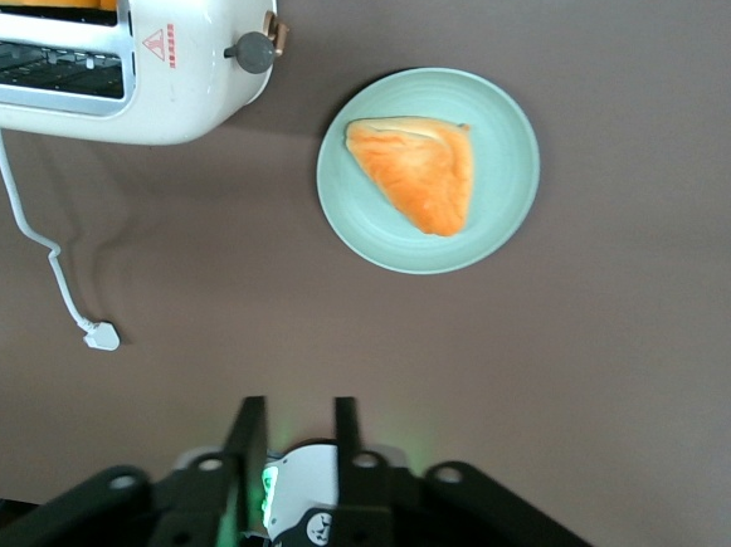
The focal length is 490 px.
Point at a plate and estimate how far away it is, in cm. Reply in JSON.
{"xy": [362, 219], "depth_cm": 48.4}
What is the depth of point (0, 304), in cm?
59.2
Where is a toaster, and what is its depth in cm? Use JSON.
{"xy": [115, 43], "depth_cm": 28.3}
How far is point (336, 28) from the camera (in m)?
0.413
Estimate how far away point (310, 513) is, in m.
0.581
